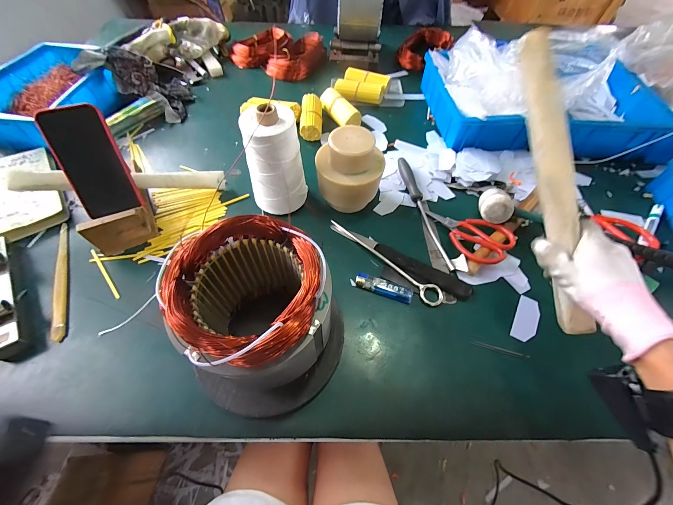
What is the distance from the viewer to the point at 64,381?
35.3 cm

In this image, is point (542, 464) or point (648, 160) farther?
point (542, 464)

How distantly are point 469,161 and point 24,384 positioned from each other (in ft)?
2.461

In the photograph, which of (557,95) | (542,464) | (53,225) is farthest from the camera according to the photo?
(542,464)

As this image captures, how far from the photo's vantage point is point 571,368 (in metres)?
0.374

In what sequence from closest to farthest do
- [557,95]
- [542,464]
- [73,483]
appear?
[557,95], [73,483], [542,464]

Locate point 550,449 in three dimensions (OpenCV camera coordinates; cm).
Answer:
(69.4, 64.0, 93.0)

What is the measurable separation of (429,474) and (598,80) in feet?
3.545

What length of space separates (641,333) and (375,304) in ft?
0.892

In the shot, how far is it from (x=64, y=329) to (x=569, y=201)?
2.112 feet

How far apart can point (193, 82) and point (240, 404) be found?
0.755 metres

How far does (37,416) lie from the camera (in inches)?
12.84

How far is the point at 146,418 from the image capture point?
1.150 feet

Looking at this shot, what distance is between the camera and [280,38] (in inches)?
32.37

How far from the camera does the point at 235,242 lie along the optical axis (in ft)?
0.991

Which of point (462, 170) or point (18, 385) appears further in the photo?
point (462, 170)

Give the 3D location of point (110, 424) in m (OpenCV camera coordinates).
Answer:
(-0.267, 0.204, 0.339)

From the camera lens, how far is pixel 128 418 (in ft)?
1.139

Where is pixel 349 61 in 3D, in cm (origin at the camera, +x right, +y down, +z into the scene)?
(3.5, -51.6, 77.5)

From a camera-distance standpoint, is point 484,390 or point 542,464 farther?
point 542,464

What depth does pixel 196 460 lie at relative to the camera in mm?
882

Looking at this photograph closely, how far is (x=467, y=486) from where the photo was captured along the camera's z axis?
2.850ft

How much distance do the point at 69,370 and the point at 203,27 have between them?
871 millimetres
